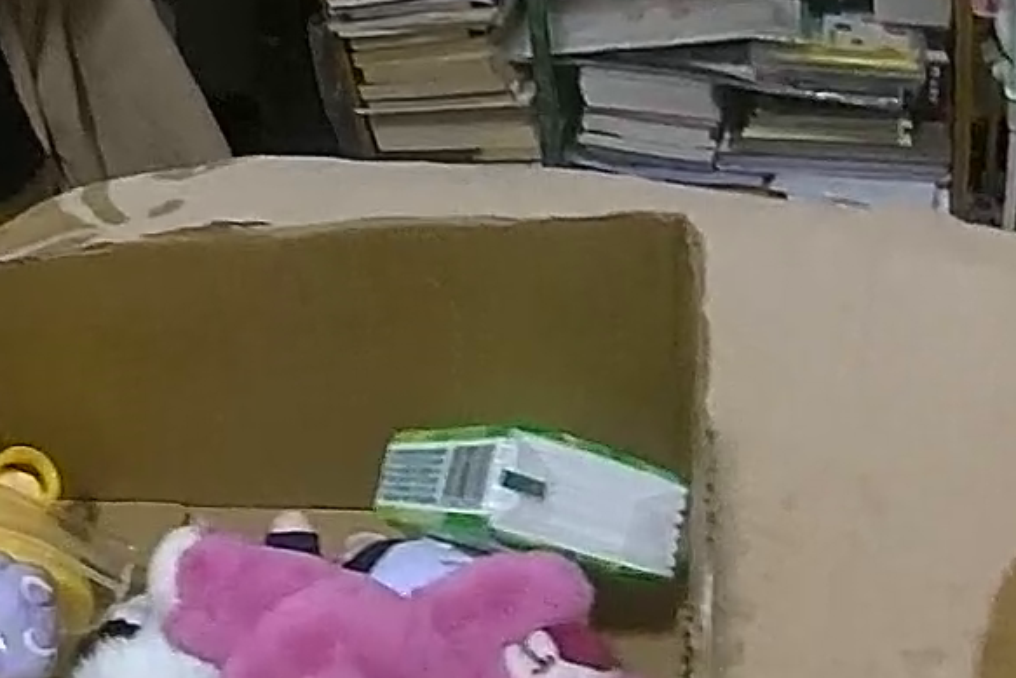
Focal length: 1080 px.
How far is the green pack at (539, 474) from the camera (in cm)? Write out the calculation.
Physical size: about 2.7 cm
Opposite edges: (524, 547), (549, 431)
Size in the image = sqrt((549 - 524)^2 + (547 - 431)^2) = 119 px
Distance = focal length * physical size / size in the image = 1080 * 2.7 / 119 = 24.5 cm
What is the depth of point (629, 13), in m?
1.020
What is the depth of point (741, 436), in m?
0.357
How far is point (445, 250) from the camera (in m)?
0.272
